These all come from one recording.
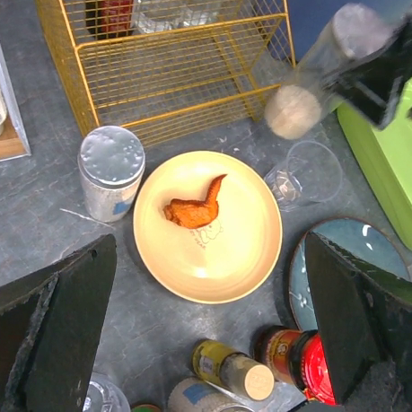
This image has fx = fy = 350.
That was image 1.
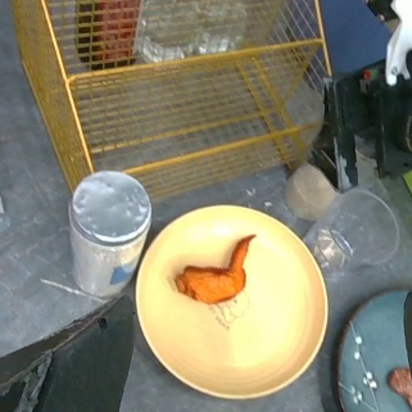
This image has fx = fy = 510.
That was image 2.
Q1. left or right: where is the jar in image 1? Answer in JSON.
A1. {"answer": "right"}

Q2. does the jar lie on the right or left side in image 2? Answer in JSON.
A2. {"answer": "left"}

